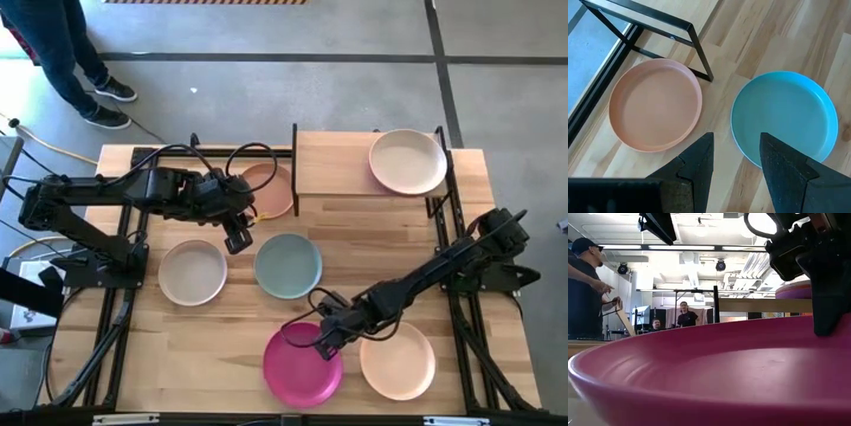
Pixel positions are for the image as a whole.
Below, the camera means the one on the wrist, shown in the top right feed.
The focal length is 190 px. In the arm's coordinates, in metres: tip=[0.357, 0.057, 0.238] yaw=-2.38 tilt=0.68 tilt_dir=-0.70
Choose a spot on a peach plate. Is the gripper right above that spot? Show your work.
Peach plate: at (655, 105)
Spot straight below the gripper: (741, 162)
Gap right in the image: about -0.170 m
Gap up in the image: about 0.113 m
Image right, in the arm's axes = (cos(yaw), sin(yaw)) = (cos(-2.38), sin(-2.38)) = (-0.724, -0.690)
Image up, in the arm's axes = (-sin(yaw), cos(yaw)) = (0.690, -0.724)
Move = gap right * image right + gap up * image up = -0.170 * (-0.724, -0.690) + 0.113 * (0.690, -0.724) = (0.201, 0.035) m
Target = tip + move = (0.357, 0.057) + (0.201, 0.035) = (0.558, 0.092) m
Length of the move = sqrt(0.201^2 + 0.035^2) = 0.204 m
Lined up (within 0.02 m)? 0.204 >= 0.02, so no
